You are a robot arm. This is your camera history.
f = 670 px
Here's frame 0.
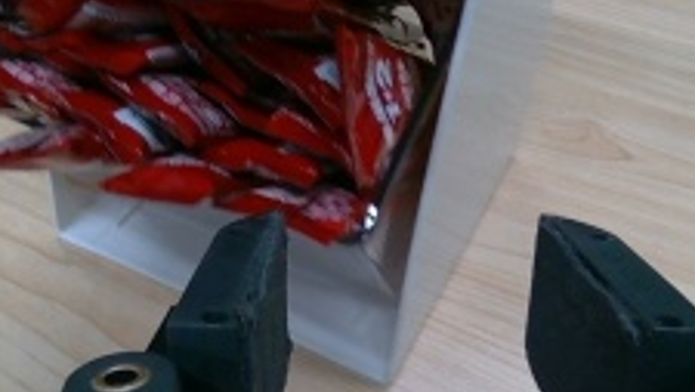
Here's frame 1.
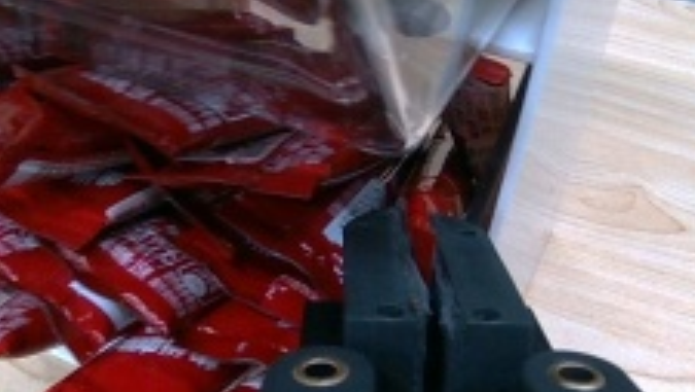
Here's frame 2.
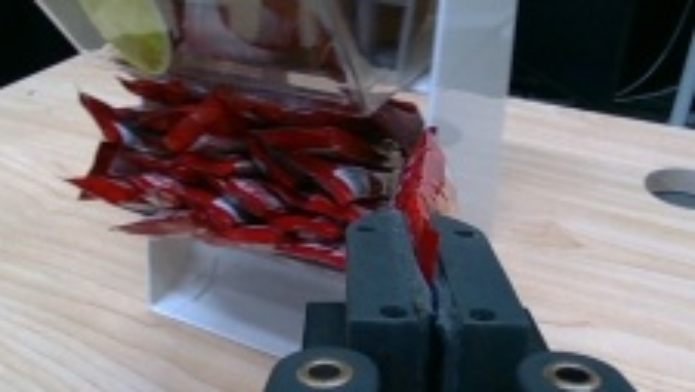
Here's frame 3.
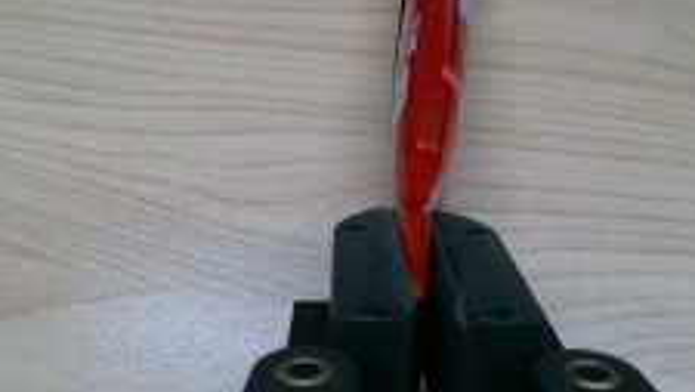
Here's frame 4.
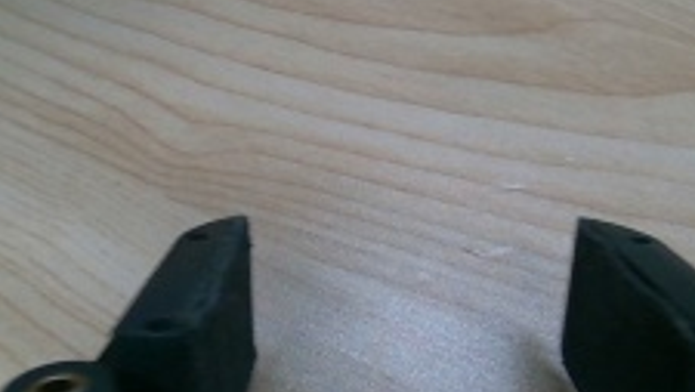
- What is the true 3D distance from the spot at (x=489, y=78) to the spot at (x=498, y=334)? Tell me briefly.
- It comes to 6.0 cm.
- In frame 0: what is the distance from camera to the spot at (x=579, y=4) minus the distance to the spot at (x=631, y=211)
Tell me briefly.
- by 11.5 cm
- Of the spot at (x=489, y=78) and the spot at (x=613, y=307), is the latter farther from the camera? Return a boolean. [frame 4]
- False
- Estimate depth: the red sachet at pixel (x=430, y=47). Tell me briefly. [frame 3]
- Depth: 12.0 cm.
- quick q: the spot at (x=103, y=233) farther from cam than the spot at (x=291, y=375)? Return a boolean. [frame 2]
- True
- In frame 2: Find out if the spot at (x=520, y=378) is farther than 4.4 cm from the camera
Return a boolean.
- True
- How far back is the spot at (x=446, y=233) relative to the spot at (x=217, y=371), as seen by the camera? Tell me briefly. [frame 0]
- It's 13.4 cm deeper.
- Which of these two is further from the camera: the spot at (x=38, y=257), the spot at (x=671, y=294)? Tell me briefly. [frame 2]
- the spot at (x=38, y=257)
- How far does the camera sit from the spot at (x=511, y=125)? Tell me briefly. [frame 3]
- Somewhere near 14.9 cm.
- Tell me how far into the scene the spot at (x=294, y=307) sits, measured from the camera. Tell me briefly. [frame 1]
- It's about 10.5 cm away.
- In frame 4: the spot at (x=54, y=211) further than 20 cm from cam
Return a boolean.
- False
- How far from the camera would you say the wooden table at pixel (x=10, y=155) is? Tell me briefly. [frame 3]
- Depth: 14.1 cm.
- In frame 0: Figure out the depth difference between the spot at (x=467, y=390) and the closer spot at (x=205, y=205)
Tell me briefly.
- Roughly 7.0 cm farther from the camera.
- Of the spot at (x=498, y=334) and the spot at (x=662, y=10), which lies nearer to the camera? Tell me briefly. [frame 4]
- The spot at (x=498, y=334) is closer to the camera.
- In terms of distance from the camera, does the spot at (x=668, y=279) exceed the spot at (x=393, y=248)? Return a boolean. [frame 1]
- True
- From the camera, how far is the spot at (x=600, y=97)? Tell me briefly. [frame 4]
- Maybe 14.4 cm.
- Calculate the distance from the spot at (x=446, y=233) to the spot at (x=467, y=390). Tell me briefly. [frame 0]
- Estimated: 4.9 cm.
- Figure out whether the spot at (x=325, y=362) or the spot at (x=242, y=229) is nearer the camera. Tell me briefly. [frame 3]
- Pretty sure it's the spot at (x=325, y=362).
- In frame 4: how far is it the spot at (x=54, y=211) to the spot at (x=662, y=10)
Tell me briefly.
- 14.2 cm or so.
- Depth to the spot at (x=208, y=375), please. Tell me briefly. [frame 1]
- 10.7 cm or so.
